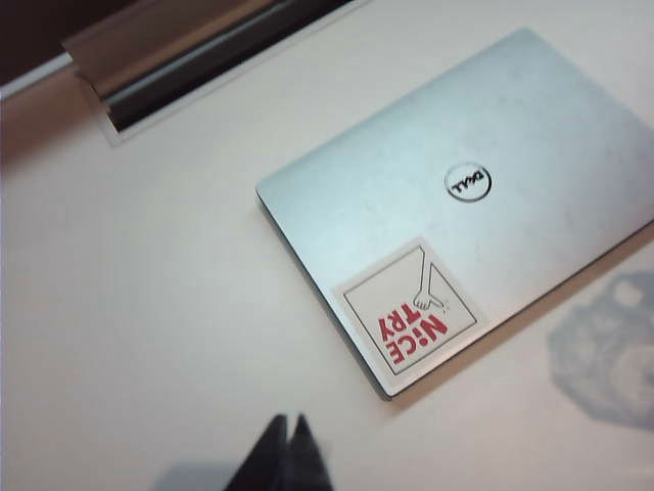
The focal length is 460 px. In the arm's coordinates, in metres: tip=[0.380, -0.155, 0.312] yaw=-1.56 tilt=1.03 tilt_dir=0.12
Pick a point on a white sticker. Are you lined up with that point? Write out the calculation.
White sticker: pixel (411, 318)
Going straight down, the gripper lands at: (384, 489)
Offset right in the picture ≈ 0.026 m
Offset up in the picture ≈ 0.119 m
Picture right, in the arm's axes = (cos(yaw), sin(yaw)) = (cos(-1.56), sin(-1.56)) = (0.011, -1.000)
Picture up, in the arm's axes = (-sin(yaw), cos(yaw)) = (1.000, 0.011)
Move = offset right * picture right + offset up * picture up = 0.026 * (0.011, -1.000) + 0.119 * (1.000, 0.011) = (0.119, -0.025) m
New position = tip + move = (0.380, -0.155) + (0.119, -0.025) = (0.499, -0.180) m
Length of the move = sqrt(0.119^2 + (-0.025)^2) = 0.122 m
Lined up (within 0.02 m)? 0.122 >= 0.02, so no
